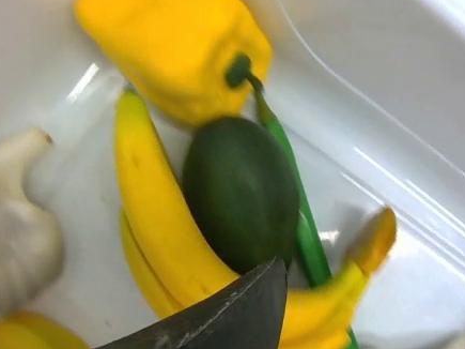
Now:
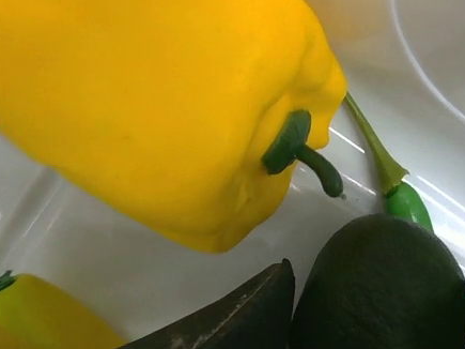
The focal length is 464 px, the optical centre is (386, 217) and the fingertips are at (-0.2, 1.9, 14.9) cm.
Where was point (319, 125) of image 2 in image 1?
[255, 69]
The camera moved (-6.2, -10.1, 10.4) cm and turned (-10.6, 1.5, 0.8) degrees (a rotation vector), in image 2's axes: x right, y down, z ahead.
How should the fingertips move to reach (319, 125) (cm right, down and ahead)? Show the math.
Match in image 1: (255, 69)
Lens distortion: small
Without the rotation = (255, 69) rotated by (10.6, -1.5, -0.8) degrees = (228, -32)
Shift in y = -32 - 125 = -157 px
Pixels from centre = -32 - 217 = -249 px
Depth = (focal length * move down - pixels from centre * move ahead) / shift = (464 * (-10.1) - (-249) * 10.4) / (-157) = (-4686.4 - (-2589.6)) / (-157) = -2096.8 / (-157) = 13.4 cm
Right of the camera = (x - centre x) * depth / focal length = (319 - 386) * 13.4 / 464 = -1.9 cm
Down from the camera = (y - centre y) * depth / focal length = (125 - 217) * 13.4 / 464 = -2.7 cm
Offset = (right, down, depth) - fingertips = (-1.9, -2.7, 13.4) - (-0.2, 1.9, 14.9) = (-1.7, -4.6, -1.5) cm
Between the fingers? no
